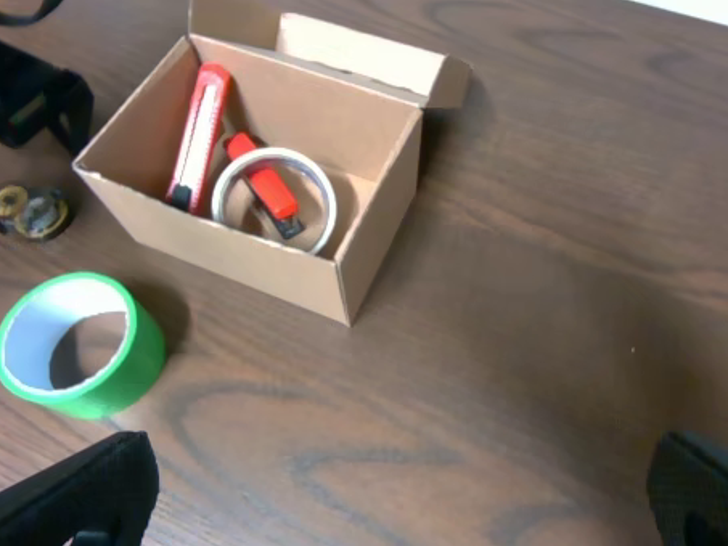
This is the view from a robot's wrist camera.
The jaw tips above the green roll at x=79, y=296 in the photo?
no
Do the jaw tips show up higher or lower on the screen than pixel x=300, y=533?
higher
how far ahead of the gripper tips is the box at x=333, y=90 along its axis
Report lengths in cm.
33 centimetres
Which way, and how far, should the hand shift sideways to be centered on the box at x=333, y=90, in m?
left 0.05 metres
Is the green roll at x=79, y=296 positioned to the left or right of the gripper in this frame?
left
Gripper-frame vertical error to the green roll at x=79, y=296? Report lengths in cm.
down 9 centimetres
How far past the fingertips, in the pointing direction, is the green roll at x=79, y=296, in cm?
26 centimetres
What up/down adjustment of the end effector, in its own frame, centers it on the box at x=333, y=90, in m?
up 0.04 metres
